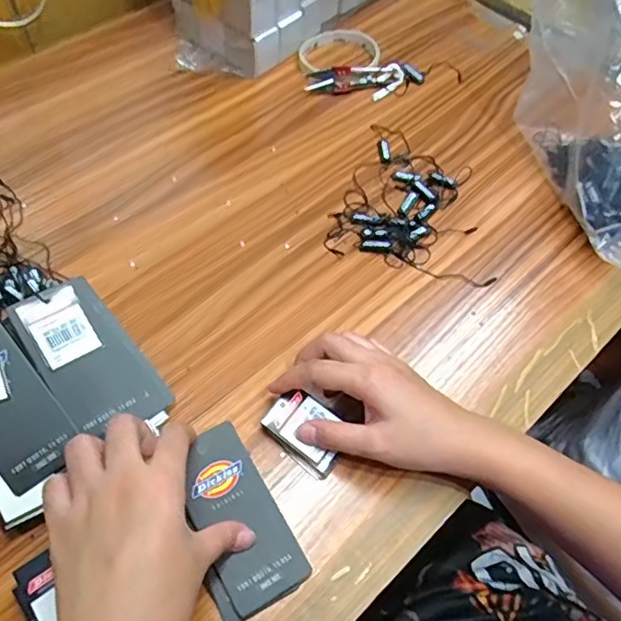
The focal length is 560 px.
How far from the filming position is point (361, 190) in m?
0.519

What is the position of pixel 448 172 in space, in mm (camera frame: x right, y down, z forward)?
(132, -132, 534)

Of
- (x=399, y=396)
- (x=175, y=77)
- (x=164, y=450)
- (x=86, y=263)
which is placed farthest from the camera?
(x=175, y=77)

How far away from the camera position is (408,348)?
0.433m

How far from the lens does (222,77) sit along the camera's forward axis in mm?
596

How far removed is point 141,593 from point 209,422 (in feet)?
0.481

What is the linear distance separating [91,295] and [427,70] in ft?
1.486

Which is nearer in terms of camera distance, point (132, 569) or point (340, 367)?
point (132, 569)

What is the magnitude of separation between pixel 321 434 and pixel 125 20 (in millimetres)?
532

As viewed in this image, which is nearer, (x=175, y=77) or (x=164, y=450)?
(x=164, y=450)

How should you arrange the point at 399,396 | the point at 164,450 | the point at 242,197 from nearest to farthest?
the point at 164,450 → the point at 399,396 → the point at 242,197

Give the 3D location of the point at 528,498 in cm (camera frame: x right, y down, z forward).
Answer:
(13.2, 11.4, 33.7)

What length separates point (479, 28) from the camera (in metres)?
0.678

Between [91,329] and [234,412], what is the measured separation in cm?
11.4

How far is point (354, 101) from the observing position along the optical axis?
0.585m

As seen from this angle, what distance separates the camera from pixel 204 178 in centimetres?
51.7

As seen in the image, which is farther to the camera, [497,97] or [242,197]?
[497,97]

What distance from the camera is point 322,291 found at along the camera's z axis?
0.458 metres

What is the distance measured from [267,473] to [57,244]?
0.262 meters

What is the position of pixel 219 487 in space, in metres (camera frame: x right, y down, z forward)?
(-0.059, 0.113, 0.356)

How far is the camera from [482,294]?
464 mm

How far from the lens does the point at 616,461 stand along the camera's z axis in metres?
0.915
